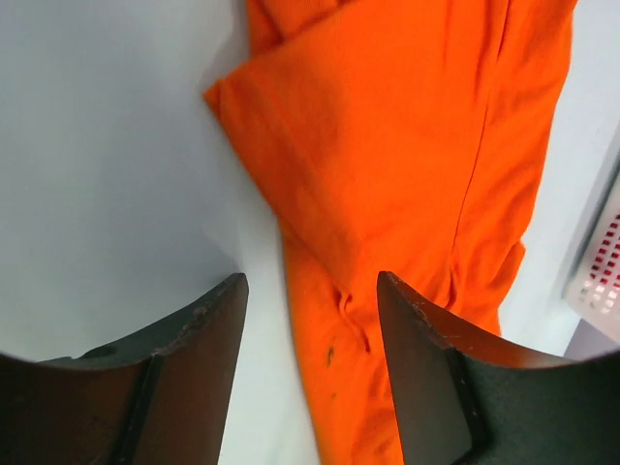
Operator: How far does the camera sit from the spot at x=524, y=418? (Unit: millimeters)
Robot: Looking through the camera, the spot at x=524, y=418 is about 52 millimeters away.
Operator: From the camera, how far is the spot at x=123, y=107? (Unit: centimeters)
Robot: Looking through the camera, the spot at x=123, y=107 is about 10.8 centimeters away.
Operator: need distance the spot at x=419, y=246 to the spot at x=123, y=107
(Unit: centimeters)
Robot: The vector from the spot at x=419, y=246 to the spot at x=123, y=107 has a length of 16.2 centimeters.
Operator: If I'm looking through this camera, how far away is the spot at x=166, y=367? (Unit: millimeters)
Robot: The z-distance from the camera to the spot at x=166, y=367 is 70 millimeters.
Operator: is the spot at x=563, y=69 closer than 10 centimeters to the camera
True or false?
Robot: false
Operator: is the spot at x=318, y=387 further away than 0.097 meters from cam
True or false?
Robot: true
